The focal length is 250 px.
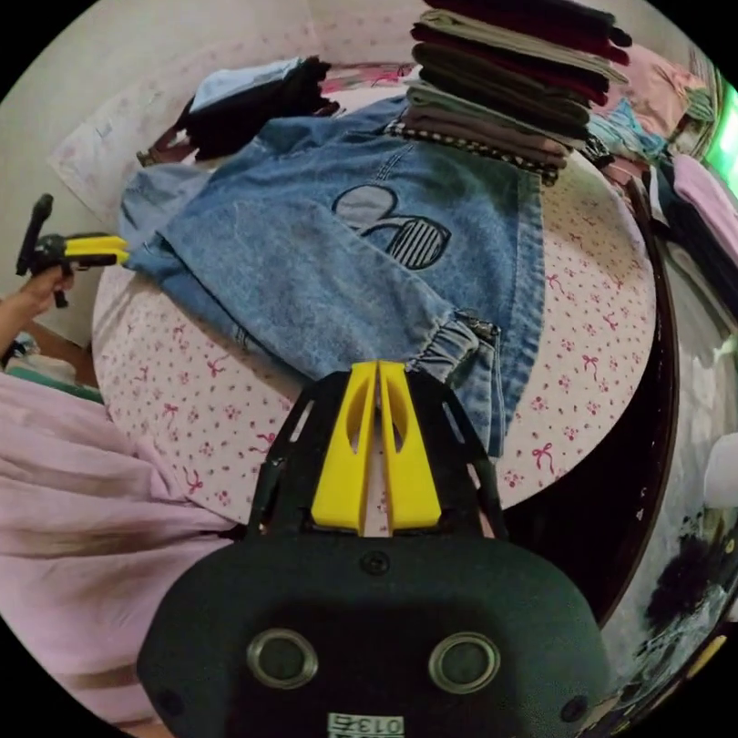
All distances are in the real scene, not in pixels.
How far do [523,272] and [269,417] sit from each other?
413 mm

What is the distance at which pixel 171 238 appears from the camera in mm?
394

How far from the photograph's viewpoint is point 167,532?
26.0 centimetres

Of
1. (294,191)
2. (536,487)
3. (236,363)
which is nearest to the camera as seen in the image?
(536,487)

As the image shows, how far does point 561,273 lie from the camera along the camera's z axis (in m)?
0.339

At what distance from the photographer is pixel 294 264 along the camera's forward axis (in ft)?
1.073

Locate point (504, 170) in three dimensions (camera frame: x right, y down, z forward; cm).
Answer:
(27.2, -39.9, 37.9)

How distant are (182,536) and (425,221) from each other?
622mm

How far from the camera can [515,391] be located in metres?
0.271

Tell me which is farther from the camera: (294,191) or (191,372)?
(294,191)

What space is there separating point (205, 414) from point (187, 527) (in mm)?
174

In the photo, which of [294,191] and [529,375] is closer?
[529,375]

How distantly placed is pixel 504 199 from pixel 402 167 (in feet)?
0.699

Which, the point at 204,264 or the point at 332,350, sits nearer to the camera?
the point at 332,350

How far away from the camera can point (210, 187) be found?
0.492 m

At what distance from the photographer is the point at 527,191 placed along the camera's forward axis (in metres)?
0.349

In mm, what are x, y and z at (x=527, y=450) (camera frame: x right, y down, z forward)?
(191, 99, 265)

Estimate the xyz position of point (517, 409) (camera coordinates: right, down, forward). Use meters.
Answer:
(0.185, 0.050, 0.283)

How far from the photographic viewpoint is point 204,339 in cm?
36.0

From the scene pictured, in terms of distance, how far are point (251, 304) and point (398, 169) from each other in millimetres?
401

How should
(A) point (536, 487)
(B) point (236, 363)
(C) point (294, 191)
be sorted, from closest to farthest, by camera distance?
(A) point (536, 487) → (B) point (236, 363) → (C) point (294, 191)

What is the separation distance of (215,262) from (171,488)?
1.171ft

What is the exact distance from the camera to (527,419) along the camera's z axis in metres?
0.277
